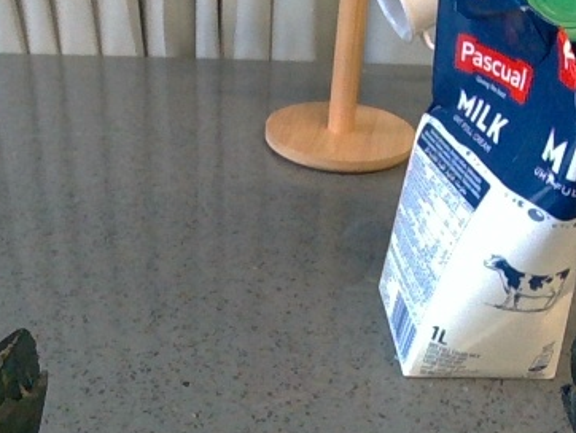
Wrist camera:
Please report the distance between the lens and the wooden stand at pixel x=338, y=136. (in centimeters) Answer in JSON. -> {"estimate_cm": 52.2}
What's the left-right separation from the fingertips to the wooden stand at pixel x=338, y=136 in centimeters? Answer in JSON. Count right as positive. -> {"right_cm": 7.5}
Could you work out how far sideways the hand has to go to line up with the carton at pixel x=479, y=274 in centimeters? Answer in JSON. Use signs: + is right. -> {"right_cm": 9.1}
